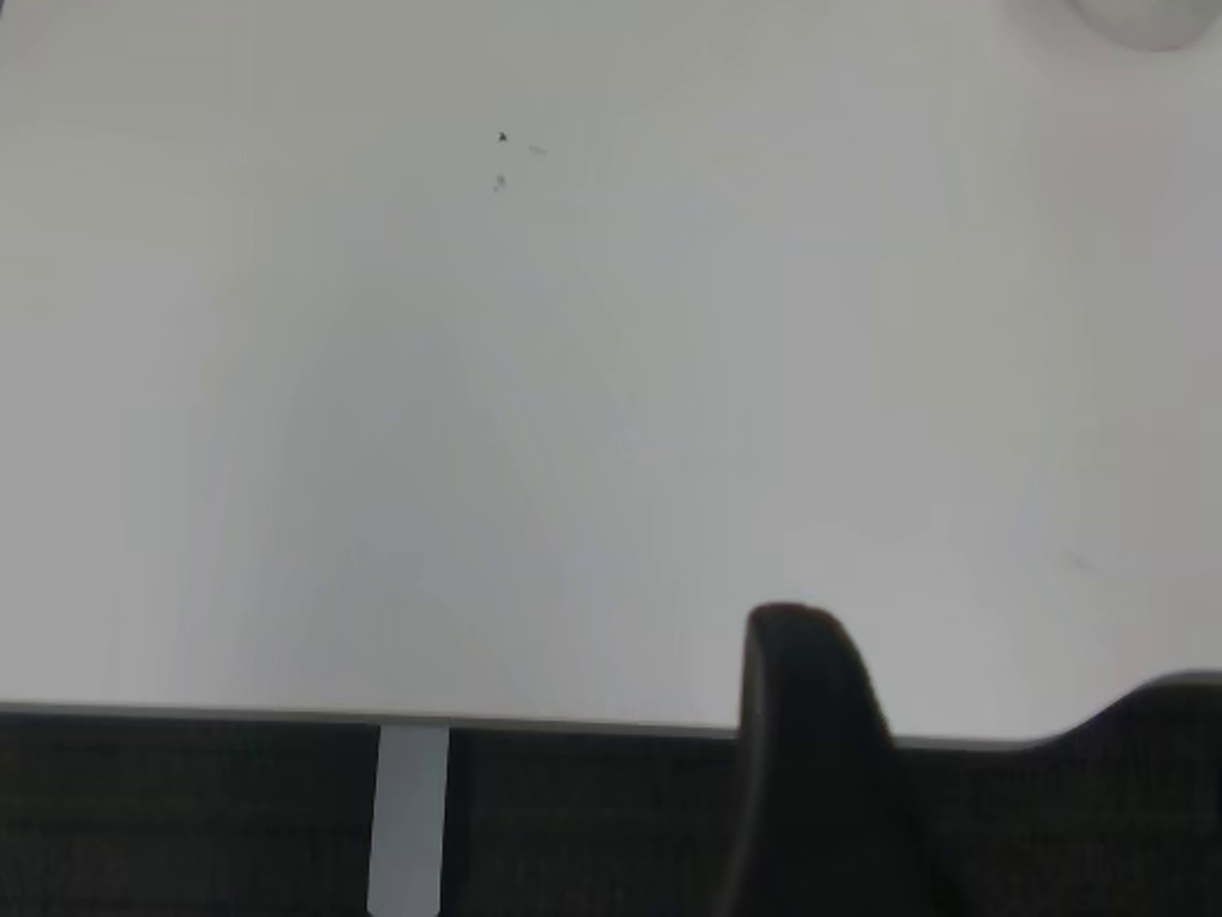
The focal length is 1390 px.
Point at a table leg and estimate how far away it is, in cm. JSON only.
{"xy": [393, 883], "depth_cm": 126.9}
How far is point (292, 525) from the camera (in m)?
0.500
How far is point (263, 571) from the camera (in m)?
0.494
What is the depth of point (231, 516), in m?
0.503
